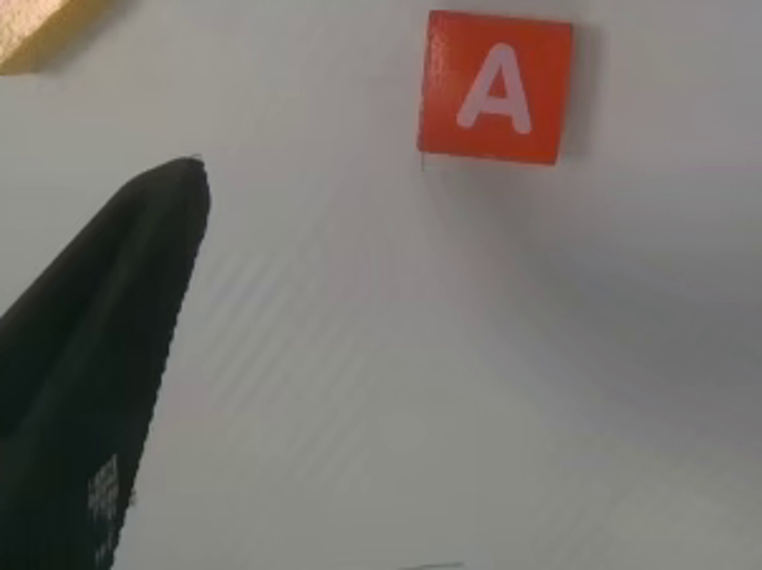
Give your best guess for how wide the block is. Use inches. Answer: 1.2
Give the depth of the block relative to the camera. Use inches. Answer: 6.7
